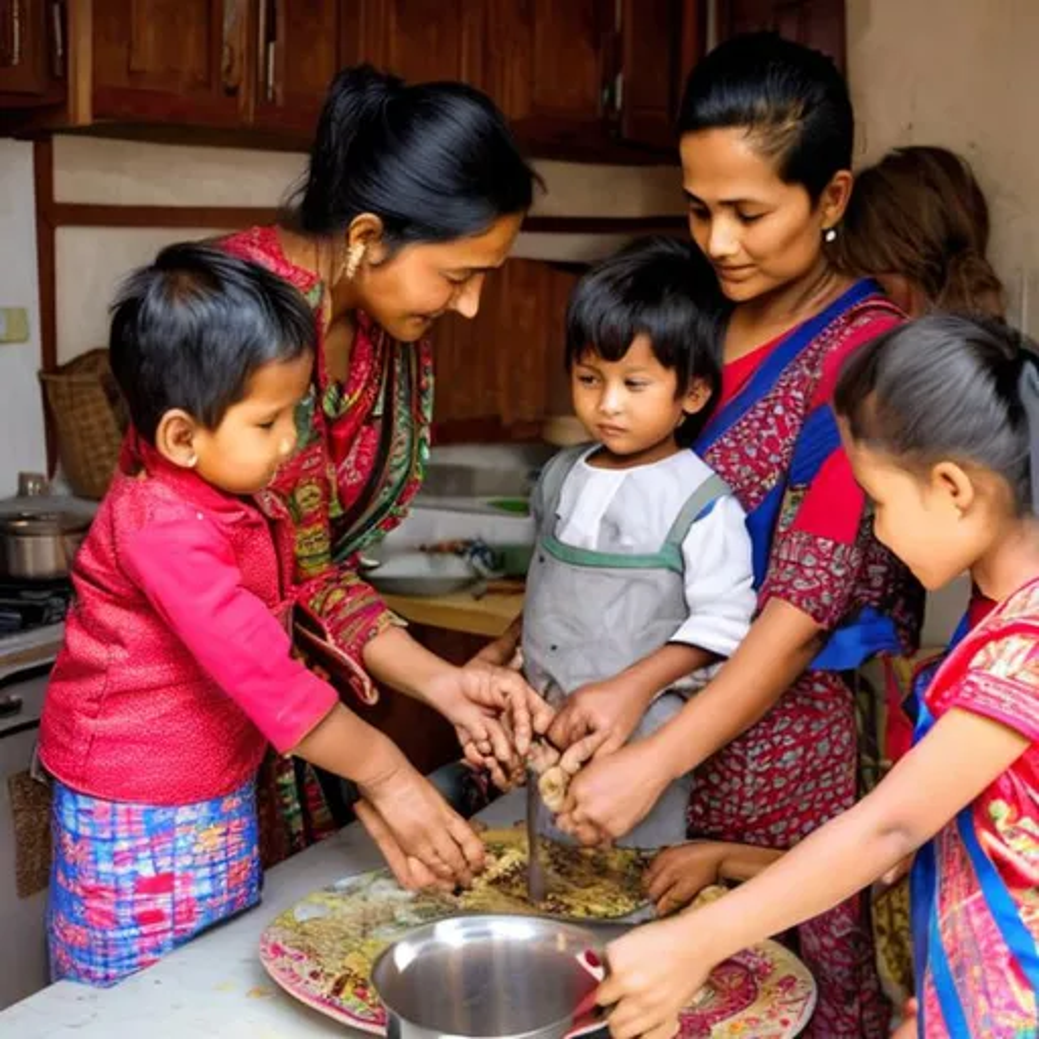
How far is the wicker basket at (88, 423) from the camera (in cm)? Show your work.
Edges: (70, 360), (102, 497)
True size ≈ 30.8 cm
Apparent size = √((102 - 70)² + (497 - 360)²) = 141 px
Focal length ≈ 1550 px
Distance from the camera = focal length · true size / apparent size = 1550 · 30.8 / 141 = 338.6 cm
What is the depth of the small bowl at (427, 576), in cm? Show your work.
Edges: (365, 574), (476, 574)
True size ≈ 23.3 cm
Apparent size = 476 - 365 = 111 px
Distance from the camera = focal length · true size / apparent size = 1550 · 23.3 / 111 = 325.4 cm
